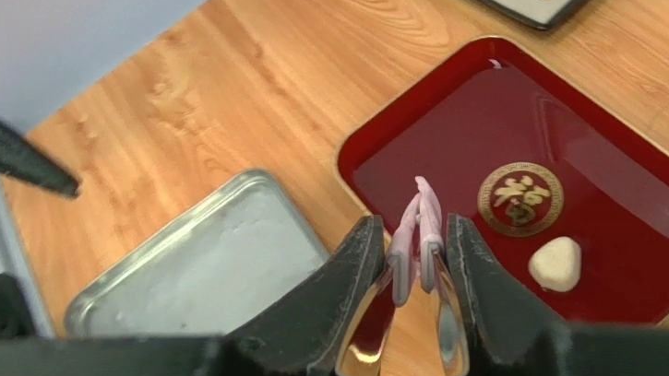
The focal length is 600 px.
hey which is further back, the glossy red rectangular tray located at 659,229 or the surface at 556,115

The surface at 556,115, it's more distant.

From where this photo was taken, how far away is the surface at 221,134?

The camera is 51.6 cm from the surface at 221,134.

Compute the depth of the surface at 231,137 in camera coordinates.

The surface at 231,137 sits about 51.0 cm away.

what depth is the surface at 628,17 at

The surface at 628,17 sits about 42.4 cm away.

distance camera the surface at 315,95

Around 50.0 cm.

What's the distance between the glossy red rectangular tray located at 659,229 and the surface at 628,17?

Around 17.8 cm.

